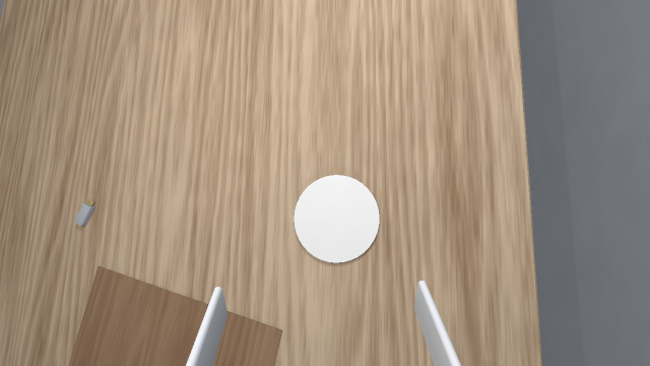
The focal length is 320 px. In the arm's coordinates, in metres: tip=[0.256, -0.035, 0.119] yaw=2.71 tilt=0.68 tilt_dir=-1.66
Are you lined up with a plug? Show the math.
Plug: pixel (84, 212)
Going straight down, the gripper lands at: (370, 259)
Error right in the image ≈ -0.370 m
Error up in the image ≈ 0.065 m
Image right, in the arm's axes = (cos(yaw), sin(yaw)) = (cos(2.71), sin(2.71)) = (-0.908, 0.418)
Image up, in the arm's axes = (-sin(yaw), cos(yaw)) = (-0.418, -0.908)
Move = error right × image right + error up × image up = -0.370 × (-0.908, 0.418) + 0.065 × (-0.418, -0.908) = (0.309, -0.214) m
Goal = tip + move = (0.256, -0.035) + (0.309, -0.214) = (0.565, -0.249) m
Distance to move = √(0.309² + (-0.214)²) = 0.376 m
Lined up (within 0.02 m)? 0.376 ≥ 0.02, so no
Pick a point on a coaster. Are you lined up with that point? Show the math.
Coaster: pixel (336, 219)
Going straight down, the gripper lands at: (370, 259)
Error right in the image ≈ -0.033 m
Error up in the image ≈ 0.043 m
Image right, in the arm's axes = (cos(yaw), sin(yaw)) = (cos(2.71), sin(2.71)) = (-0.908, 0.418)
Image up, in the arm's axes = (-sin(yaw), cos(yaw)) = (-0.418, -0.908)
Move = error right × image right + error up × image up = -0.033 × (-0.908, 0.418) + 0.043 × (-0.418, -0.908) = (0.012, -0.053) m
Goal = tip + move = (0.256, -0.035) + (0.012, -0.053) = (0.268, -0.088) m
Distance to move = √(0.012² + (-0.053)²) = 0.054 m
Lined up (within 0.02 m)? 0.054 ≥ 0.02, so no
